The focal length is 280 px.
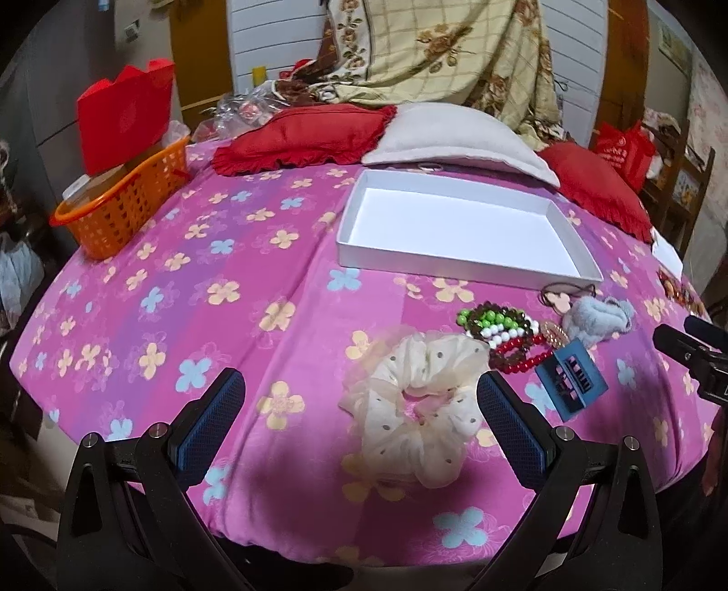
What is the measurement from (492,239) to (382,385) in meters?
0.272

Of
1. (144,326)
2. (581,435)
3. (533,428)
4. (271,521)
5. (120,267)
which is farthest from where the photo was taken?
(120,267)

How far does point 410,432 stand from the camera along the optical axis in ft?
0.538

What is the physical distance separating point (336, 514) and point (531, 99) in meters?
1.368

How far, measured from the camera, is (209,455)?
72 millimetres

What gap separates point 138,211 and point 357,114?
0.497 meters

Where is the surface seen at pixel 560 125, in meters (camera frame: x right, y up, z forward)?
(0.925, 0.794, 0.861)

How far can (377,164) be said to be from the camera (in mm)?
506

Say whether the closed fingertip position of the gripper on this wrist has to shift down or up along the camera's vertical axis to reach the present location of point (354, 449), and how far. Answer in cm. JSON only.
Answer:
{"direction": "down", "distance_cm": 7.5}

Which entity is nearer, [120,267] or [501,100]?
[120,267]

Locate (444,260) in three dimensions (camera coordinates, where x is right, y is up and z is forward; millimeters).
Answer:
(87, 38, 279)

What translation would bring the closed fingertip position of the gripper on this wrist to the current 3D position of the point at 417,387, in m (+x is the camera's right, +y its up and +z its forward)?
(0.042, -0.030, 0.060)

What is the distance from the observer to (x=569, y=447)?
0.180ft

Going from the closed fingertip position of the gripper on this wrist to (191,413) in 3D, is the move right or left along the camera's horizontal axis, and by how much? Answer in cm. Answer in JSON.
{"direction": "left", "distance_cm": 5.5}

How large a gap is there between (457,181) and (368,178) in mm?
146

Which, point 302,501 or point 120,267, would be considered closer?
point 302,501

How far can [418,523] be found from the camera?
14.2 centimetres

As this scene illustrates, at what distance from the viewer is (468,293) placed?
0.935ft

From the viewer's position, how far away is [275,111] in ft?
2.560

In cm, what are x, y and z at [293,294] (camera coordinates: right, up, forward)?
(-6.7, 0.3, 28.0)

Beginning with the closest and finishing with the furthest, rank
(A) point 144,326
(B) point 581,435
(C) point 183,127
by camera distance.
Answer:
(B) point 581,435, (A) point 144,326, (C) point 183,127

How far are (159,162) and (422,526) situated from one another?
627 millimetres

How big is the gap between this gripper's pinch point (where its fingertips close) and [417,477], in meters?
0.090

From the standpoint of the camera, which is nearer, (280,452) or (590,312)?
(280,452)

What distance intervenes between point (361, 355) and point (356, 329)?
1.06 inches

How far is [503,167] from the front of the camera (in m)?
0.487

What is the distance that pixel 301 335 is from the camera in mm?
247
